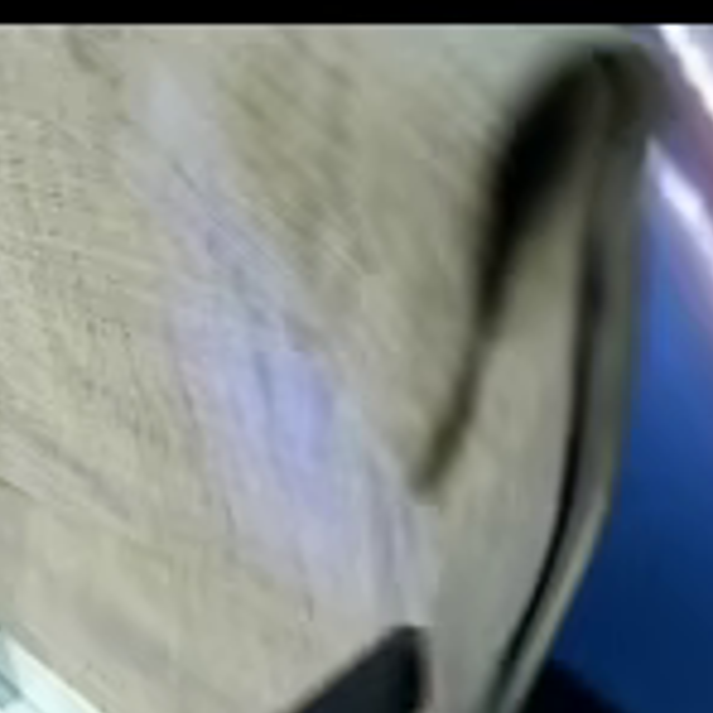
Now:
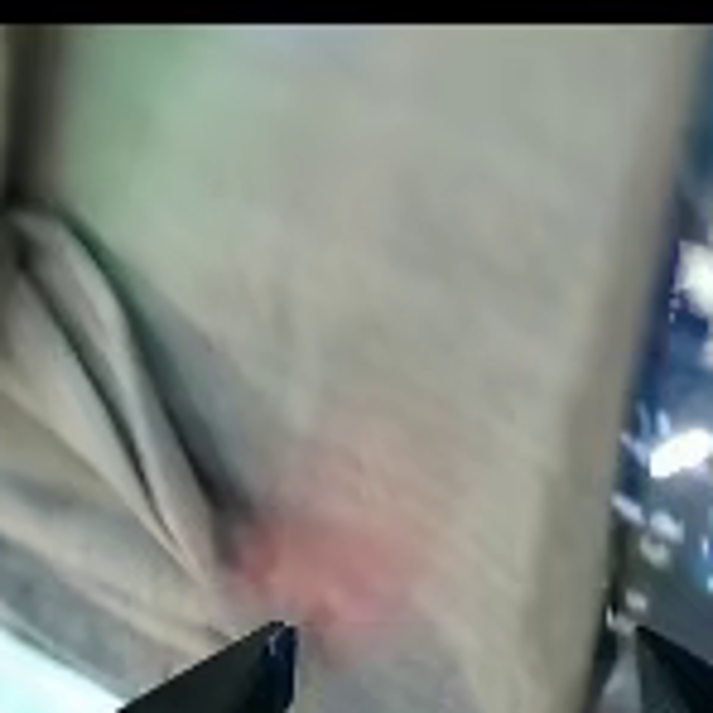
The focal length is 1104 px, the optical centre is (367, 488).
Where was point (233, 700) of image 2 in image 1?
on the gripper
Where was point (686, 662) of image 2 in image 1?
on the gripper
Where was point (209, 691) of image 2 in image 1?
on the gripper
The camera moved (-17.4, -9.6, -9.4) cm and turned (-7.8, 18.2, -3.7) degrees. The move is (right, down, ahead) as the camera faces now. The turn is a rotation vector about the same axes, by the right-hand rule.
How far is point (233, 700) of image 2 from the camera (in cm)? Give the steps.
Same point in image 1: it moves with the camera, so can't triangulate
Depth by eye: about 13.7 cm
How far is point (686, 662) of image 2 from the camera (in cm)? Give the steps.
Same point in image 1: it moves with the camera, so can't triangulate
Depth by eye: about 14.9 cm
